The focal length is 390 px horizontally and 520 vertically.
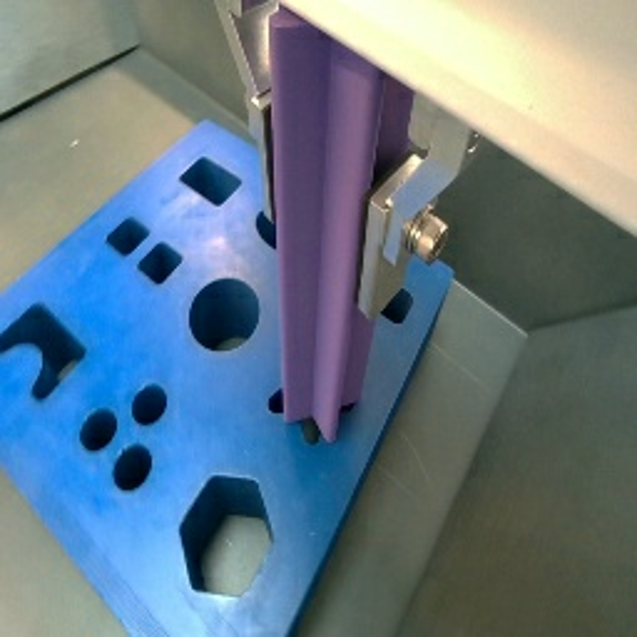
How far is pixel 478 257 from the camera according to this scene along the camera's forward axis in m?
0.305

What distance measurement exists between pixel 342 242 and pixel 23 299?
0.219m

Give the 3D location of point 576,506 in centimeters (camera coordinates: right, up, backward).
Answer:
(12.7, -6.8, -18.5)

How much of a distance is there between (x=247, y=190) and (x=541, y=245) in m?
0.214

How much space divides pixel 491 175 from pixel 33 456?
0.311m

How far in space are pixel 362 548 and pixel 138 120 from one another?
0.390 meters

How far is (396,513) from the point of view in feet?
0.775

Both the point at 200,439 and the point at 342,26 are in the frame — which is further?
the point at 200,439

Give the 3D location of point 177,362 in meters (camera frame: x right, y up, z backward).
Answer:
(-0.076, -0.019, -0.222)

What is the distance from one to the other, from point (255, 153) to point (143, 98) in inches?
8.32

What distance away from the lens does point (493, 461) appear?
0.236 m

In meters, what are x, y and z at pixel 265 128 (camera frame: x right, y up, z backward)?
(-0.015, 0.047, -0.128)

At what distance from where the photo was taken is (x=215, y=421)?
206mm

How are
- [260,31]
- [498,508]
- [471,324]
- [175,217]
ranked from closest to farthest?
[260,31]
[498,508]
[175,217]
[471,324]

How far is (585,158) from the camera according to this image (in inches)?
2.39

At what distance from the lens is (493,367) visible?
11.26 inches

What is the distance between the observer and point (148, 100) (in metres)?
0.435

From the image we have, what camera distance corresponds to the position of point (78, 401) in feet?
0.683

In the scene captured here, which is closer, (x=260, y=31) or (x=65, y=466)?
(x=260, y=31)

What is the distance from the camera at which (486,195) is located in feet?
0.936

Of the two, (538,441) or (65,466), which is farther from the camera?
(538,441)

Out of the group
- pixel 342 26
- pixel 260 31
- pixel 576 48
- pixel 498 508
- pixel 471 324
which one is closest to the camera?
pixel 576 48

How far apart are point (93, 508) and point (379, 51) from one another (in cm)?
19.1
